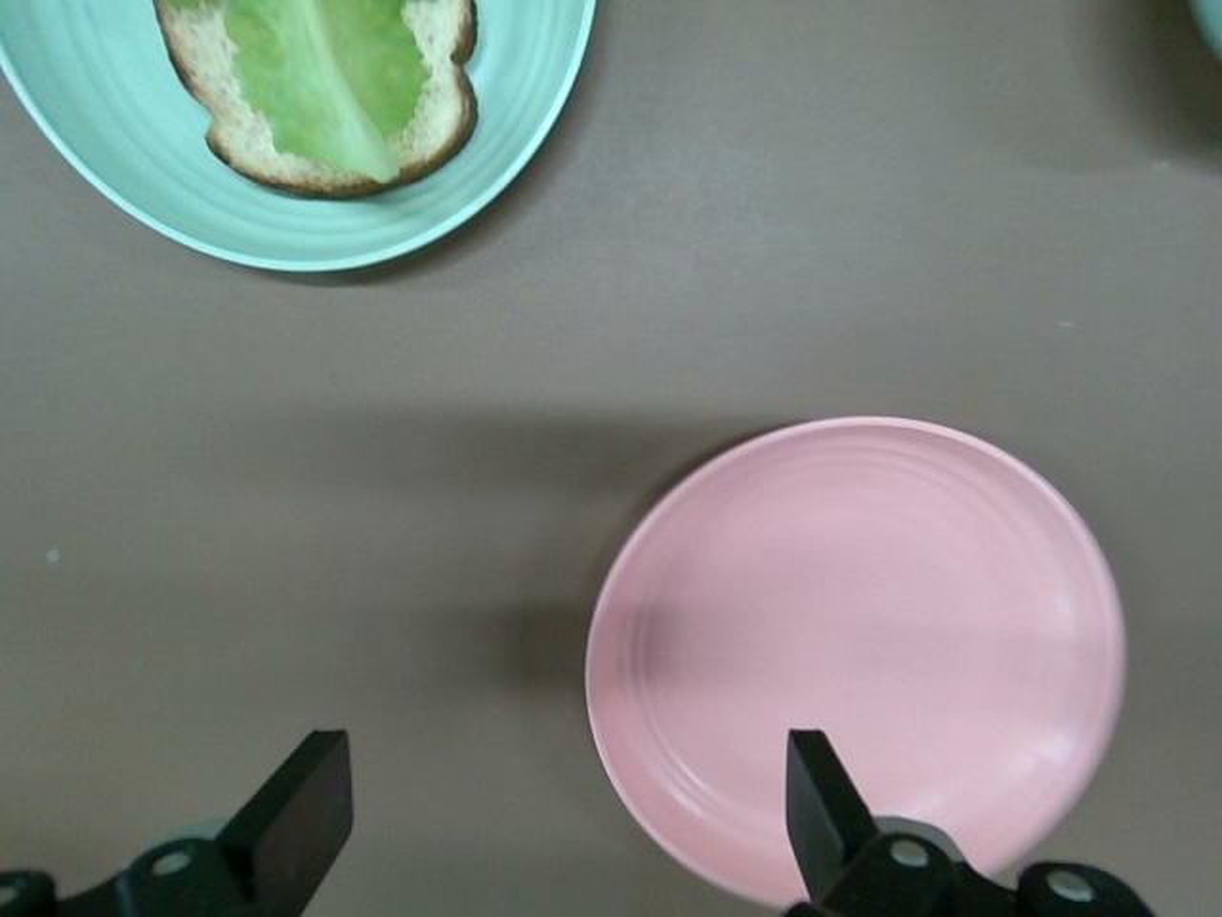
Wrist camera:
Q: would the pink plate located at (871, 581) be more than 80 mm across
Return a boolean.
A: true
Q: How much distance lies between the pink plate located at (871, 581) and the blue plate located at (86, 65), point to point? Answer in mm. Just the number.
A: 335
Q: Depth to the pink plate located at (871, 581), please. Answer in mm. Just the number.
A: 289
